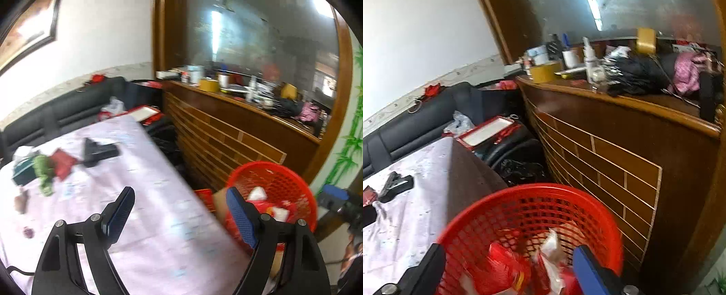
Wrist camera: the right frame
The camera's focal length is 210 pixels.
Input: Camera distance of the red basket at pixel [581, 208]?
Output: 24.1 cm
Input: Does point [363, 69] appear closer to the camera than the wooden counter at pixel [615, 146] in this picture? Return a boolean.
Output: false
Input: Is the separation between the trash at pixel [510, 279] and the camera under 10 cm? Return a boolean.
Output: false
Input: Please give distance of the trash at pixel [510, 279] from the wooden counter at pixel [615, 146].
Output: 34.5 cm
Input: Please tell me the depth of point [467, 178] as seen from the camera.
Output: 54.0 cm
